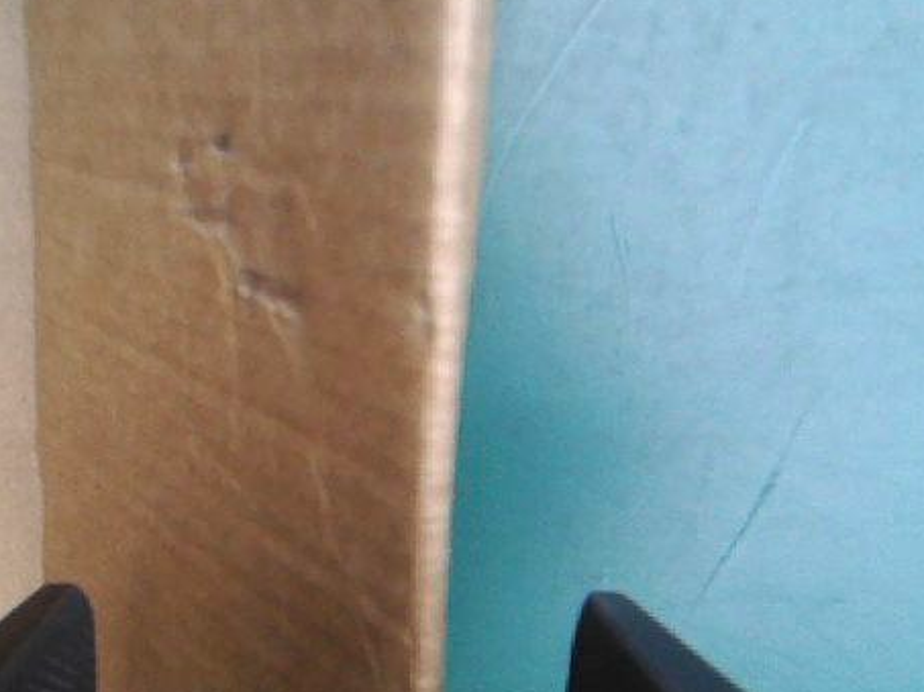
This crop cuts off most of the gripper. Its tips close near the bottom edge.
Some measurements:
Sideways move to line up with the teal-green cover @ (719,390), please. Answer in m. Format: JSON Count left as positive. Answer: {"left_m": -0.074}
Along the approach vector, what's the offset from the TCP to the teal-green cover? Answer in m. Format: JSON Answer: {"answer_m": 0.076}
